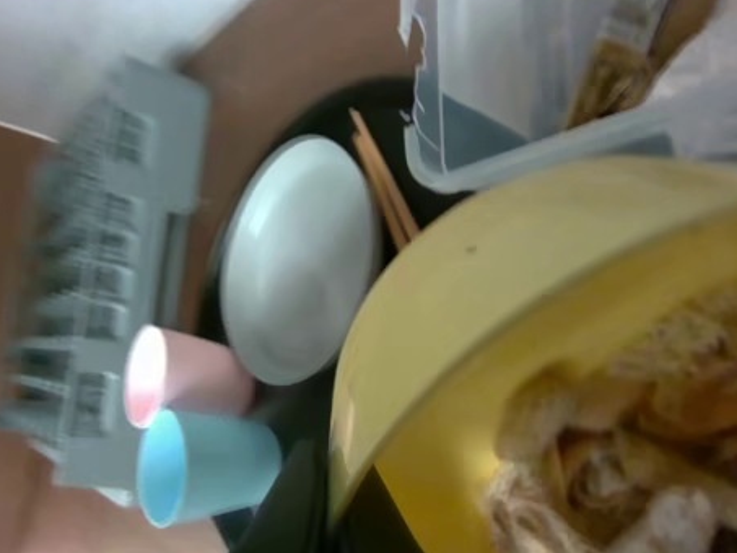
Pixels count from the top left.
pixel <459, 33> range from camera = 21.7 centimeters
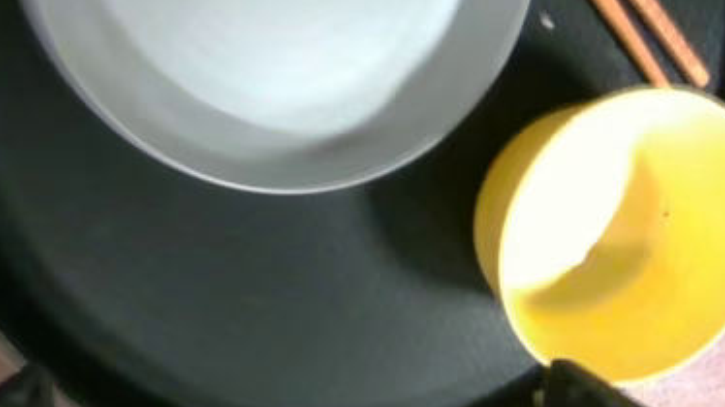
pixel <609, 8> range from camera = 27.5 centimeters
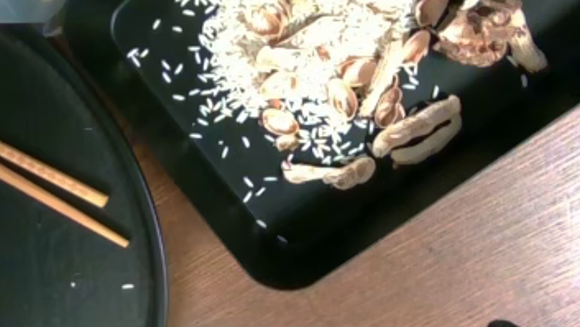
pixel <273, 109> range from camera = 28.8 centimeters
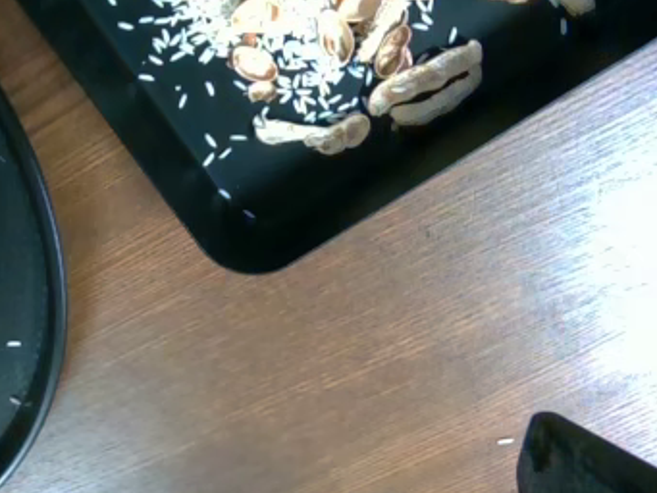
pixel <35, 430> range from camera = 31.6 centimeters
